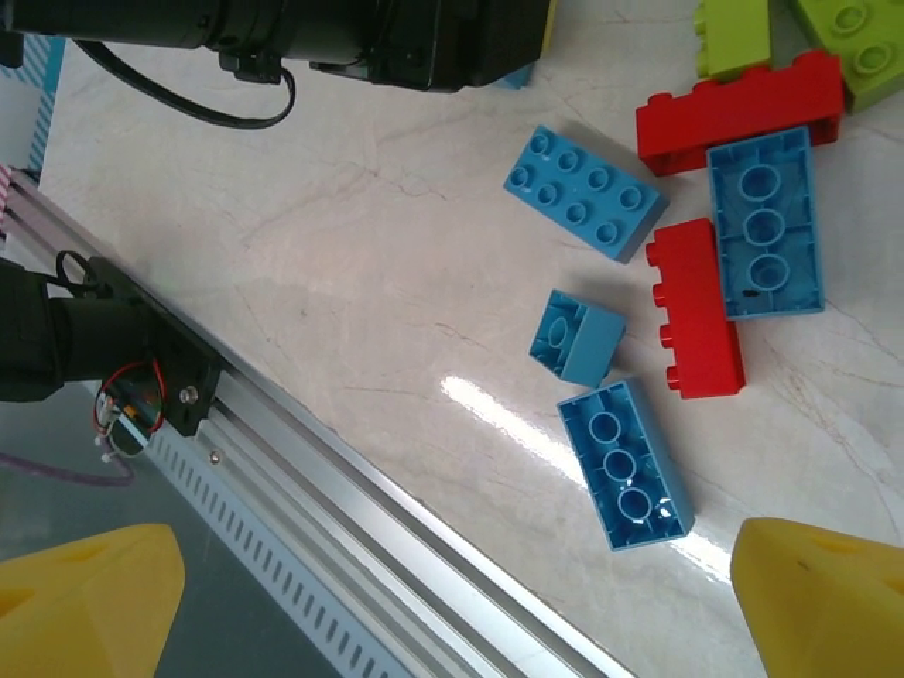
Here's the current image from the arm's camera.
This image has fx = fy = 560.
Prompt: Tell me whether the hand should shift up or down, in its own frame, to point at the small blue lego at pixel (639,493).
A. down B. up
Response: A

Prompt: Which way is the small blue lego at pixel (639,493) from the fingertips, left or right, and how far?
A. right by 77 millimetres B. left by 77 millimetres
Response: A

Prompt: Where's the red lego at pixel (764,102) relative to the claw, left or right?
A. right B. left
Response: A

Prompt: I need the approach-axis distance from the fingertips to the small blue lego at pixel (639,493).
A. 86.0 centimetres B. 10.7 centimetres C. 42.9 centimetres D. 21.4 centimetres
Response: B

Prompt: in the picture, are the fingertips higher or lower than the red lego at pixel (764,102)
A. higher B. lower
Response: B

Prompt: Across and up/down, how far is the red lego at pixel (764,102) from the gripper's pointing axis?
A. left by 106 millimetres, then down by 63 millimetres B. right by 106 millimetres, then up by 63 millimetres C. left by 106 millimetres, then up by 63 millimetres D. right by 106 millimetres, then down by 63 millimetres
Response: B

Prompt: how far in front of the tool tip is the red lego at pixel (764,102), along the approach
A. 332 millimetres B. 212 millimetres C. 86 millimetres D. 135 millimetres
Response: D

